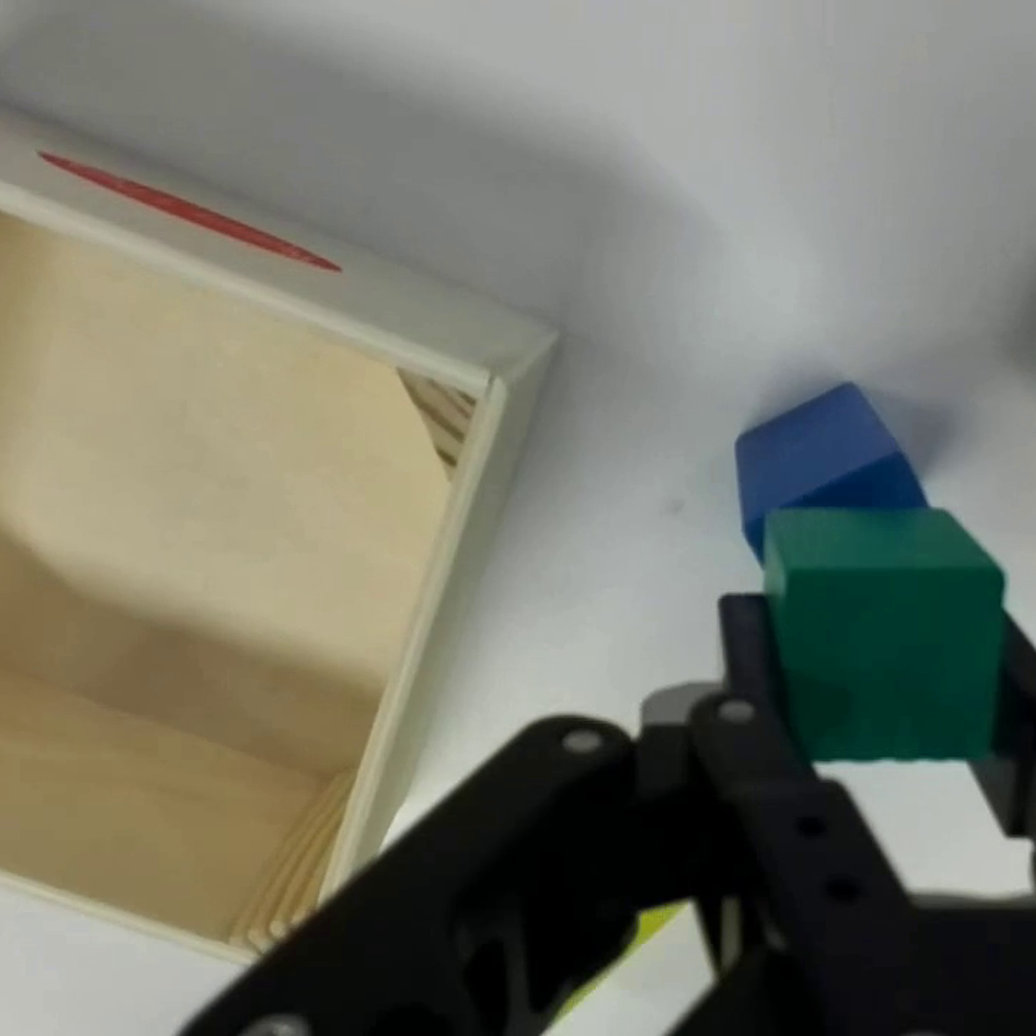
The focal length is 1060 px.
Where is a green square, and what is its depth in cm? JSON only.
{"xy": [885, 584], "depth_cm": 14.0}
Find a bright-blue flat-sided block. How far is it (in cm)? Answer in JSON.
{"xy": [820, 458], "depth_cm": 19.0}
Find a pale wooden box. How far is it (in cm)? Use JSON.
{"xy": [137, 422], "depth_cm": 23.8}
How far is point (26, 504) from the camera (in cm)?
24.6
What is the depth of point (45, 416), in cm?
23.9
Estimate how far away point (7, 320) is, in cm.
23.2
